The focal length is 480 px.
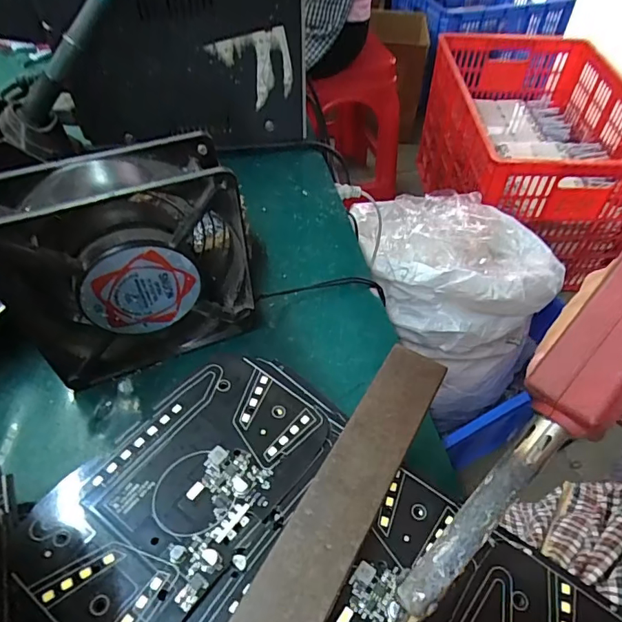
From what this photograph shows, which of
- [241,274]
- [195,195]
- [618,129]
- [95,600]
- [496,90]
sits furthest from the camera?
[496,90]

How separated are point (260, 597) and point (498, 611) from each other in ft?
0.304

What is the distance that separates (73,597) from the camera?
0.182m

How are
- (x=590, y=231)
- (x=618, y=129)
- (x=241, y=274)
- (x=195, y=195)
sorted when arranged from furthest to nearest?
(x=618, y=129) → (x=590, y=231) → (x=241, y=274) → (x=195, y=195)

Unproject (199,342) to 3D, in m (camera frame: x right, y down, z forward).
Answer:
(-0.071, 0.021, 0.311)

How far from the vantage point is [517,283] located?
2.397ft

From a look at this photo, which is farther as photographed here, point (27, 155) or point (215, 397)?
point (27, 155)

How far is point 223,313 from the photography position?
11.77 inches

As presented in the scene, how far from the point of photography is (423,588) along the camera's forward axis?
158 mm

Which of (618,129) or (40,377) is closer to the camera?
(40,377)

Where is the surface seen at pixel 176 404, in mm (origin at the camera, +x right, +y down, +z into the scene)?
(-65, 46, 234)

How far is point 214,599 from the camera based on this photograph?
183mm

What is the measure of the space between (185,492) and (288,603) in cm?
6.6

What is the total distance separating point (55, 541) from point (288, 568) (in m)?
0.096

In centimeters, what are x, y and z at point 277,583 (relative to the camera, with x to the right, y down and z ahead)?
(-1.2, 10.0, 17.3)

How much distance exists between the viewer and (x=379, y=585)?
0.615 ft

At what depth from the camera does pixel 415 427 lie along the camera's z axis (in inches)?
8.54

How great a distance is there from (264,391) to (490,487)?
120 mm

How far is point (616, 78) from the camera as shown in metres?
1.540

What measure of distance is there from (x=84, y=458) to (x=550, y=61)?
2.077m

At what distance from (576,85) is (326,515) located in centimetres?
196.8

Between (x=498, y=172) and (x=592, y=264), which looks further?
(x=592, y=264)

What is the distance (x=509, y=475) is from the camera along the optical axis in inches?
6.28
